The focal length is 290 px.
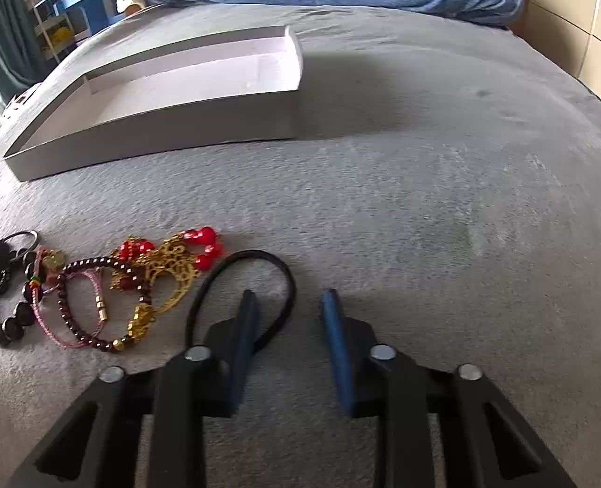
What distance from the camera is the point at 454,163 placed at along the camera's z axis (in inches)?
6.88

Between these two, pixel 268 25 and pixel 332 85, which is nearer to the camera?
pixel 332 85

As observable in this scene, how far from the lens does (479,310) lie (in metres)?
0.115

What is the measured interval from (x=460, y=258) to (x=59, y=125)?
16.36 inches

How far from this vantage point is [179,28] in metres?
0.461

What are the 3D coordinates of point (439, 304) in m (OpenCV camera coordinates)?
(0.063, 0.028, 0.119)

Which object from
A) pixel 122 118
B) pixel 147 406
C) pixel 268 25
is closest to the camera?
pixel 147 406

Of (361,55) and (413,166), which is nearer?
(413,166)

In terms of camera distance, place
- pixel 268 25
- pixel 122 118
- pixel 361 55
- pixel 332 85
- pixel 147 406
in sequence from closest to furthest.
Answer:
pixel 147 406
pixel 122 118
pixel 332 85
pixel 361 55
pixel 268 25

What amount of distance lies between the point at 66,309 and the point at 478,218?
238 millimetres

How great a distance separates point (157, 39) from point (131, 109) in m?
0.363

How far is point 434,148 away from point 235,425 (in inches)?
8.05

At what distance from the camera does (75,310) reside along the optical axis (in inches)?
4.62

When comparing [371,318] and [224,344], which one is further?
[371,318]

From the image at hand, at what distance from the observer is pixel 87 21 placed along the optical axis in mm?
997

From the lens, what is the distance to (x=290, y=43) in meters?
0.254

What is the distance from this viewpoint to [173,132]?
17.5 centimetres

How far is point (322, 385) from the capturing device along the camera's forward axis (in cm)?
10.1

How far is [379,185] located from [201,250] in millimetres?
106

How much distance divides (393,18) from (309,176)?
58.6cm

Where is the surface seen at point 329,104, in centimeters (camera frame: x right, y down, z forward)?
(2.5, -11.5, 21.9)

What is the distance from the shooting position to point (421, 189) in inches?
6.30

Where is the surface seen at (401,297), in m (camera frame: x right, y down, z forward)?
(0.045, 0.024, 0.122)
